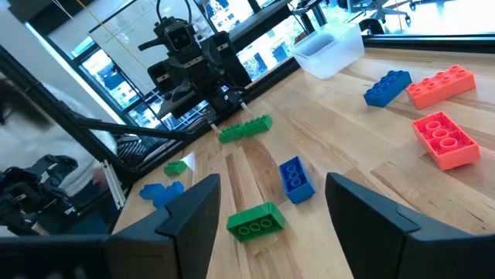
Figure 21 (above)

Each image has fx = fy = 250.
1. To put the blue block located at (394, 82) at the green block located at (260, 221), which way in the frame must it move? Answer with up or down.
down
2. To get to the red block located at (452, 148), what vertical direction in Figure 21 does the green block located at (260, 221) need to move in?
up
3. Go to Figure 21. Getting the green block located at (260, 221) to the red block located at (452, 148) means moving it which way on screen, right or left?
right
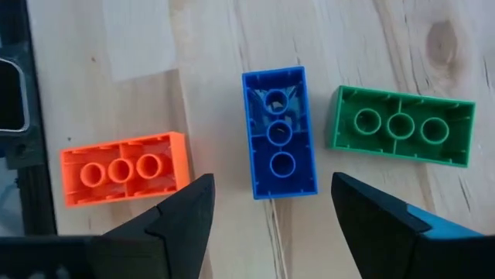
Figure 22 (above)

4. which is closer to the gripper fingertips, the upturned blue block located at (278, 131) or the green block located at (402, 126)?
the upturned blue block
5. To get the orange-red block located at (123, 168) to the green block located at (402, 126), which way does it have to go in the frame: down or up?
up
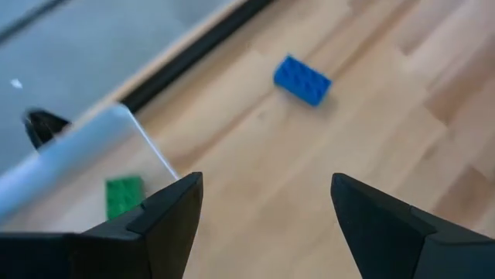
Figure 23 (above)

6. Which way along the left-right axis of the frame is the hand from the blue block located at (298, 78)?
left
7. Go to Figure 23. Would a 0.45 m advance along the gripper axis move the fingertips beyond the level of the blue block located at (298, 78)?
yes
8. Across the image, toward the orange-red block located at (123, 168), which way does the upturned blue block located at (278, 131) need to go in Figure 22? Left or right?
left
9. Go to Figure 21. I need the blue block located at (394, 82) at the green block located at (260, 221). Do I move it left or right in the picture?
left
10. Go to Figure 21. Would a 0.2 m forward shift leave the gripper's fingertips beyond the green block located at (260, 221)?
yes
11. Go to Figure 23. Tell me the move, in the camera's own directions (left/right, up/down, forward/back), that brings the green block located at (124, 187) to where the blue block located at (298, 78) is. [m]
right 0.191 m; up 0.123 m; forward 0.031 m
